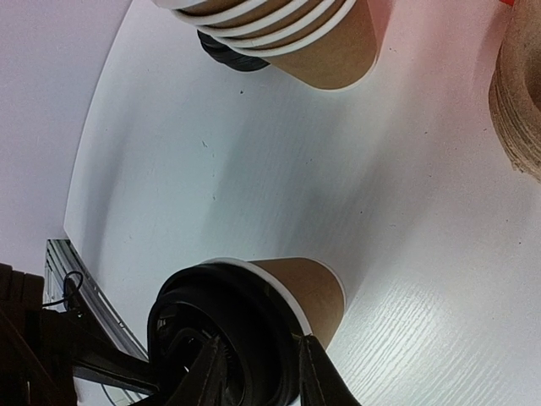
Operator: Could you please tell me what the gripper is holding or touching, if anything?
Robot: A black plastic lid
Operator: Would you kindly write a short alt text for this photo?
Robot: A dark gripper works at a white table with brown paper items and black plastic pieces.
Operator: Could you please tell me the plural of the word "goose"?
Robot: Geese
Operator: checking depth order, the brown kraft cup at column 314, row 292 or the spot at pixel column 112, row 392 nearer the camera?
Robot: the brown kraft cup at column 314, row 292
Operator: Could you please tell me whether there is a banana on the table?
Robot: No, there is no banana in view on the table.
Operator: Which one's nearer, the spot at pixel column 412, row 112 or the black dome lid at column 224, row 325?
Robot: the black dome lid at column 224, row 325
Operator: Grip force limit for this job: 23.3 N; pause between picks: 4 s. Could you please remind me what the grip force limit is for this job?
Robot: The grip force limit for this job is 23.3 N.
